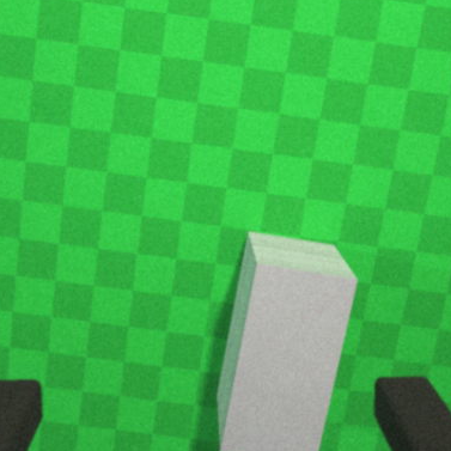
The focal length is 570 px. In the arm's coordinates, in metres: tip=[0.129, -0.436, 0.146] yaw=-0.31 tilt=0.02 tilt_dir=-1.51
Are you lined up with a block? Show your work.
Block: at (284, 348)
Spot straight below the gripper: (202, 228)
Offset right in the image ≈ 0.025 m
Offset up in the image ≈ -0.030 m
Image right, in the arm's axes = (cos(yaw), sin(yaw)) = (cos(-0.31), sin(-0.31)) = (0.952, -0.305)
Image up, in the arm's axes = (-sin(yaw), cos(yaw)) = (0.305, 0.952)
Move = offset right × image right + offset up × image up = 0.025 × (0.952, -0.305) + (-0.030) × (0.305, 0.952) = (0.015, -0.036) m
Goal = tip + move = (0.129, -0.436) + (0.015, -0.036) = (0.144, -0.472) m
Length of the move = √(0.015² + (-0.036)²) = 0.039 m
Lined up (within 0.02 m)? 0.039 ≥ 0.02, so no
